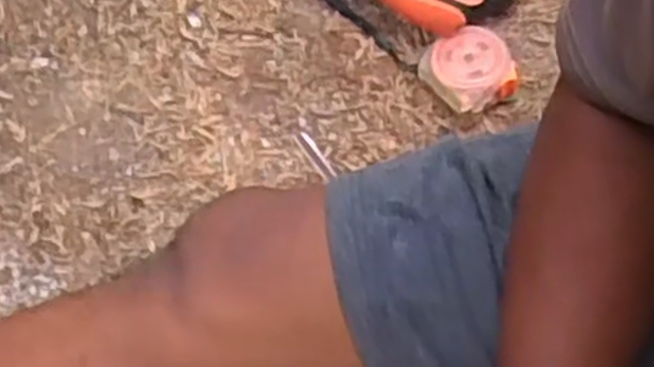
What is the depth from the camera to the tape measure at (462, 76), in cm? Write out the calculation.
Opposite edges: (426, 86), (506, 43)
True size across the line of sight ≈ 8.3 cm
Size in the image = √((506 - 426)² + (86 - 43)²) = 91 px
Focal length ≈ 920 px
Depth = focal length × true size / size in the image = 920 × 8.3 / 91 = 83.9 cm
